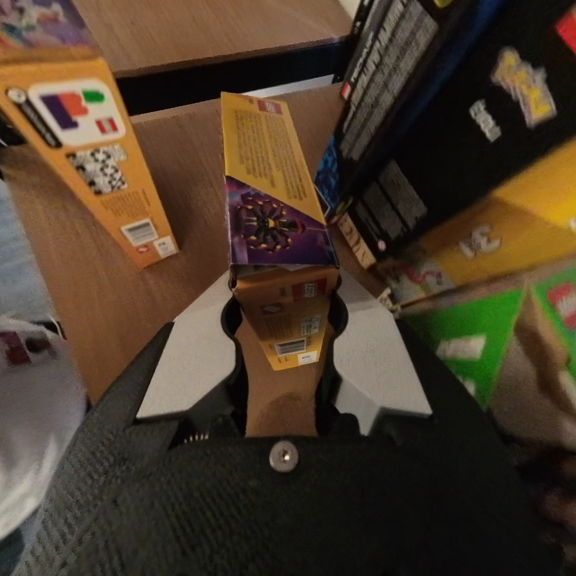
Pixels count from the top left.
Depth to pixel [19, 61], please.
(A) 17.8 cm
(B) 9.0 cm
B
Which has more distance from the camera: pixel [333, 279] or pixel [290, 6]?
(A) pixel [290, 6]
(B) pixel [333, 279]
A
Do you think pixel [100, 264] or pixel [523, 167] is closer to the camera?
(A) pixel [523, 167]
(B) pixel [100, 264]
A
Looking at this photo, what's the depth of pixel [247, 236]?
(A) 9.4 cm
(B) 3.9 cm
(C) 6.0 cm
A
